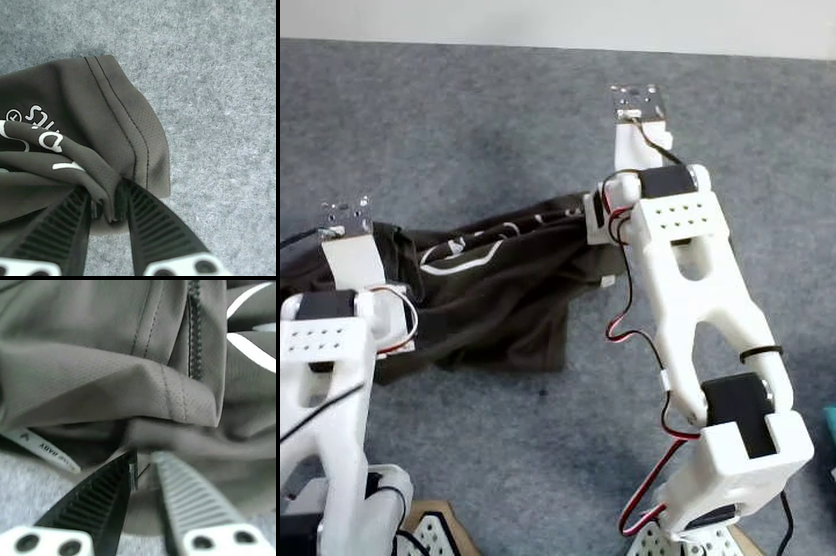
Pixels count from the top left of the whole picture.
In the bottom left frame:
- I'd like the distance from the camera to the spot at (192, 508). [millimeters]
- 87 mm
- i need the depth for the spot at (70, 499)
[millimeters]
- 93 mm
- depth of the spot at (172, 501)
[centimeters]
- 9.2 cm
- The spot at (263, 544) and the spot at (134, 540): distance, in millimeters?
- 114 mm
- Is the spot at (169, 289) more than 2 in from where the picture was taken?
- yes
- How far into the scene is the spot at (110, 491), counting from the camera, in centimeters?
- 10.2 cm
